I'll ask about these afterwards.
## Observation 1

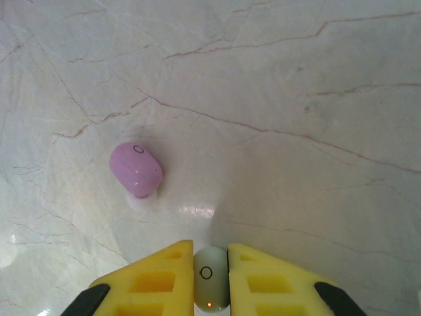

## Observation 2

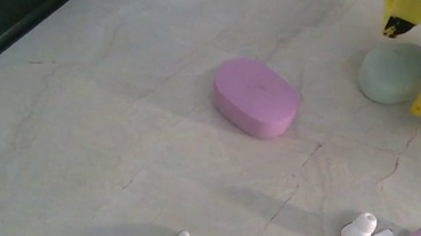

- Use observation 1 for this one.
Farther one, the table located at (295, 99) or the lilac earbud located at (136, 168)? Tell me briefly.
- The lilac earbud is the farther one.
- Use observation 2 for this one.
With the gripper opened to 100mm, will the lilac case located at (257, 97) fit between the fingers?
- Yes
